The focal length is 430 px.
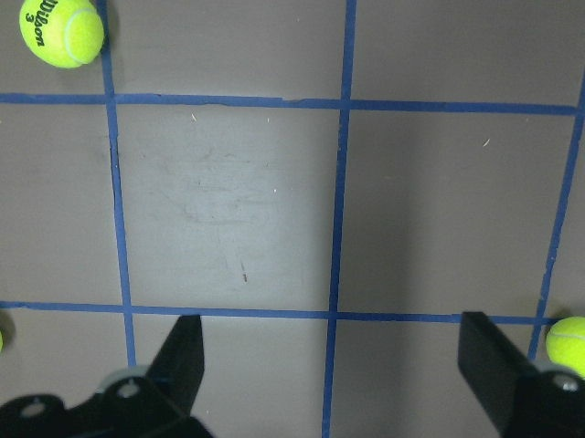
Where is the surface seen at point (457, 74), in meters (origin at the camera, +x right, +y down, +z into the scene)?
(0.154, -0.140, 0.418)

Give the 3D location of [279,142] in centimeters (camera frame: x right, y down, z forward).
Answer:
(-2.1, -7.6, 43.9)

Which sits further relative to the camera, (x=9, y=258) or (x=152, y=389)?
(x=9, y=258)

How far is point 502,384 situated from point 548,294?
439mm

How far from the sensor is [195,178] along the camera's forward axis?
1.476ft

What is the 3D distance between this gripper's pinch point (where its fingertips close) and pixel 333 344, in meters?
0.365

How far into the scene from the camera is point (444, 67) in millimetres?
416

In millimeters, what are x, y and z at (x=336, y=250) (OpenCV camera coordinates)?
(41, 37, 472)

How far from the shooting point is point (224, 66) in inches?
16.46

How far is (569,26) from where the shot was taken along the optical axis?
0.405 m

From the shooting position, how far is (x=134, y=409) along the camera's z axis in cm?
9.2

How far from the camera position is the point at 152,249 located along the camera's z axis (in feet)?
1.553

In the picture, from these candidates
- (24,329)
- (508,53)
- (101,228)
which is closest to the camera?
(508,53)

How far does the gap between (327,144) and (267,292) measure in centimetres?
18.0

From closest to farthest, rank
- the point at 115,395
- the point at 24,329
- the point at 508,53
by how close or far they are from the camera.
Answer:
the point at 115,395, the point at 508,53, the point at 24,329

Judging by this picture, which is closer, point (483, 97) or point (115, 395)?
point (115, 395)

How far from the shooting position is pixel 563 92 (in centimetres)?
42.3

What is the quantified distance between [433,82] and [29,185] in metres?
0.432

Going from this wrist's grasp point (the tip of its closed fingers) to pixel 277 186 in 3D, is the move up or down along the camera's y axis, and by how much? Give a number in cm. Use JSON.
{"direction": "up", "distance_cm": 7.1}

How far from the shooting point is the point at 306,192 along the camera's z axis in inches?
17.86

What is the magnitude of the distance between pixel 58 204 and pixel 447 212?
41.7 centimetres

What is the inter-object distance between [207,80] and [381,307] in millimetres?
310

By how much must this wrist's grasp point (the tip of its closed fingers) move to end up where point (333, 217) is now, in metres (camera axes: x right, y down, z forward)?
(0.024, -0.038, 0.302)

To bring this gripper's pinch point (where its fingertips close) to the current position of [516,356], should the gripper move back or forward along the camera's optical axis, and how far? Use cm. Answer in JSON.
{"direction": "back", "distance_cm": 4.7}

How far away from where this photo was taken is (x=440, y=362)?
511 millimetres

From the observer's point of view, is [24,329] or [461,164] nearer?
[461,164]

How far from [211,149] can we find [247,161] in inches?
1.52
